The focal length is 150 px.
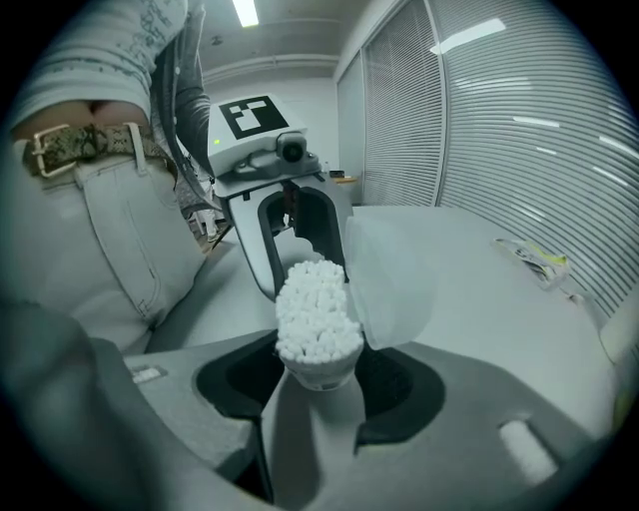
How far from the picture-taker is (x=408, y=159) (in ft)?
3.097

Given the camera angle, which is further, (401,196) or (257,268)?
(401,196)

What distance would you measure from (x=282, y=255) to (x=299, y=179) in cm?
16.6

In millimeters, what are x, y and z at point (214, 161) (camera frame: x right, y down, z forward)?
(-85, -75, 94)

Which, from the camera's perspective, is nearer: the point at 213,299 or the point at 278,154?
the point at 278,154

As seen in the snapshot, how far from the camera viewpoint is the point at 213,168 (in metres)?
0.100

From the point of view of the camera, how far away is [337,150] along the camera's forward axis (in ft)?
8.137

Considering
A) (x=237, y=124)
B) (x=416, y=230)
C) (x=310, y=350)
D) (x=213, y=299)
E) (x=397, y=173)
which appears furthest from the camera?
(x=397, y=173)

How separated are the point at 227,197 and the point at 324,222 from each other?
0.297 ft

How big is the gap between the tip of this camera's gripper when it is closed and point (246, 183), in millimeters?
129

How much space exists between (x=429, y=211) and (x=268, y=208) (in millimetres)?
628

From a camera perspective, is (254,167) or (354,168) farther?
(354,168)

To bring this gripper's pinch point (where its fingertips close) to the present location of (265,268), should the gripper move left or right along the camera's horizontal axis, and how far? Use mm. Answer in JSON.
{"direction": "left", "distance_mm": 32}

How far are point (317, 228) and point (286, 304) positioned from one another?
0.103 m

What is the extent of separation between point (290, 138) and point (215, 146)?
6.0 centimetres

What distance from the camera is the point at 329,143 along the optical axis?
241.1cm

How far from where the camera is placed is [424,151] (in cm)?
77.1

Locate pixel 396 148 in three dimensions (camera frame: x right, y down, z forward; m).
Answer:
(0.649, -0.910, 1.035)

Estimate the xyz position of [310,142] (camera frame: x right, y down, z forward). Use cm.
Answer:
(-19.0, -210.0, 239.9)

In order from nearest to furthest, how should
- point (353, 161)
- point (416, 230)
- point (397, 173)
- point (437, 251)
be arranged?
point (437, 251)
point (416, 230)
point (397, 173)
point (353, 161)

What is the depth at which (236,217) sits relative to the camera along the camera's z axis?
108mm

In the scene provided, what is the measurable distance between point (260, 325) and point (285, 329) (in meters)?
0.099

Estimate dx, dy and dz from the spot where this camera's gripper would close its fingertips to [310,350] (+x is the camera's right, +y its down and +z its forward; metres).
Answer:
(0.002, -0.011, -0.046)

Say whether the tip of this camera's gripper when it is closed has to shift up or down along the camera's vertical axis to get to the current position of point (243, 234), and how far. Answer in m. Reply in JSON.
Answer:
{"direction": "up", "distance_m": 0.069}

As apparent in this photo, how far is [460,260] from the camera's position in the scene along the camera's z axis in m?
0.222

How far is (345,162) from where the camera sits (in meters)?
2.250

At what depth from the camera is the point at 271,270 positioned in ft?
0.333
